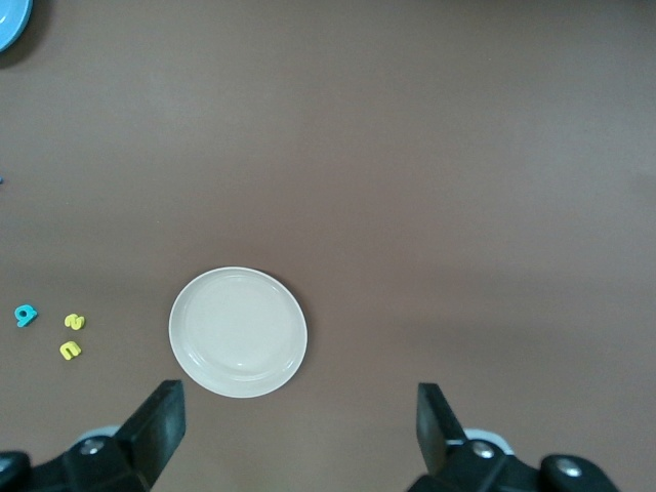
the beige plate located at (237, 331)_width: 19.9cm.
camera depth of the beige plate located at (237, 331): 58.5cm.
